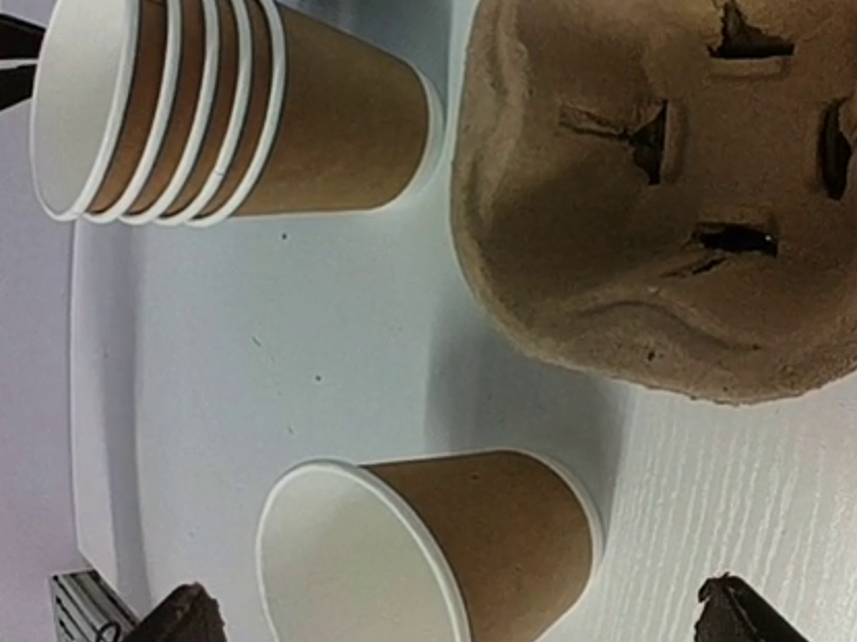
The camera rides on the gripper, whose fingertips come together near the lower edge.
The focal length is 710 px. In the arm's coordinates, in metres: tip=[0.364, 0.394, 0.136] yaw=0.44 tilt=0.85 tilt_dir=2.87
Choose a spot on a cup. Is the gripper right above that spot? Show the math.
Cup: pixel (393, 632)
Where the gripper would land: (761, 451)
Gap right in the image ~ -0.084 m
Gap up in the image ~ -0.052 m
Image right, in the arm's axes = (cos(yaw), sin(yaw)) = (cos(0.44), sin(0.44)) = (0.905, 0.426)
Image up, in the arm's axes = (-sin(yaw), cos(yaw)) = (-0.426, 0.905)
Move = gap right * image right + gap up * image up = -0.084 * (0.905, 0.426) + (-0.052) * (-0.426, 0.905) = (-0.054, -0.083) m
Target = tip + move = (0.364, 0.394) + (-0.054, -0.083) = (0.310, 0.311) m
Distance to move = sqrt((-0.054)**2 + (-0.083)**2) = 0.099 m
Lined up (within 0.02 m)? 0.099 >= 0.02, so no
